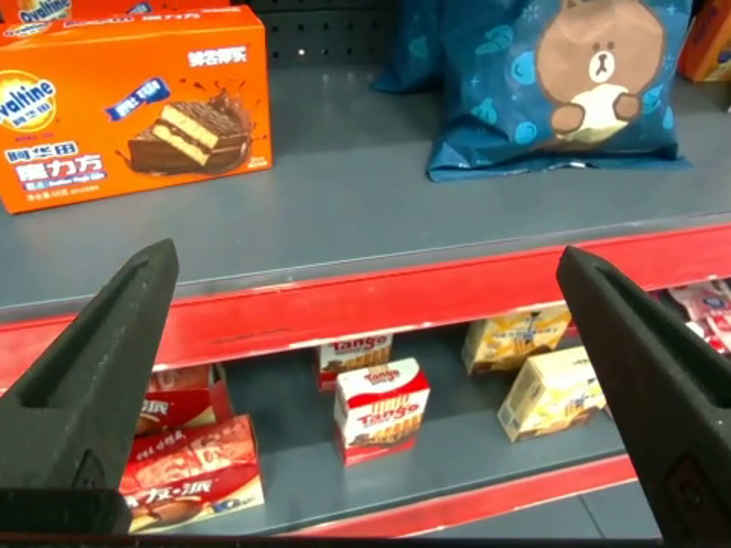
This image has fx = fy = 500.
Camera distance of the orange box near (119, 105)?
A: 298 mm
B: 495 mm
-> A
depth from camera for the spot at pixel (439, 500)
A: 241 mm
B: 641 mm
C: 393 mm
D: 1046 mm
-> B
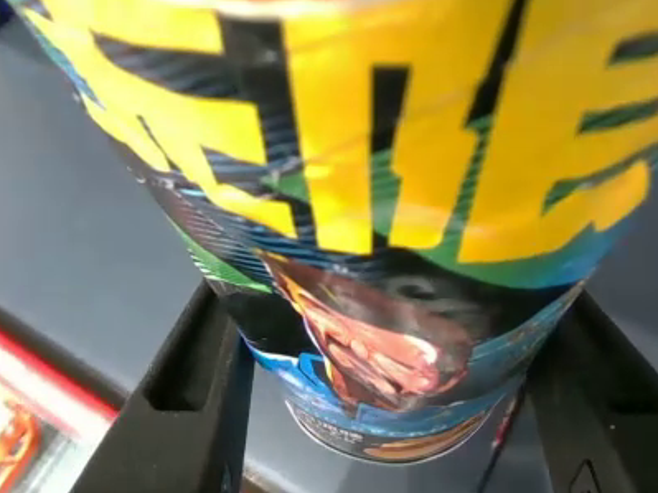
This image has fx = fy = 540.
Camera distance of the spot at pixel (645, 323)?
A: 231 mm
B: 493 mm
-> A
depth from camera for the spot at pixel (15, 249)
A: 176 mm
B: 271 mm
C: 416 mm
-> B
